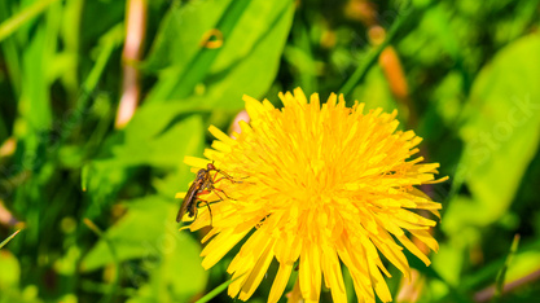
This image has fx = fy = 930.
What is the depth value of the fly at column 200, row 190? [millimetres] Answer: 142 millimetres
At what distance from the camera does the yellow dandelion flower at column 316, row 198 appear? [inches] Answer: 5.4 inches
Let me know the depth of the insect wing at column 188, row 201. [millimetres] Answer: 142 millimetres
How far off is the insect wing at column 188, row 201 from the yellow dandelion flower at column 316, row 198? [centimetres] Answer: 2.0 centimetres
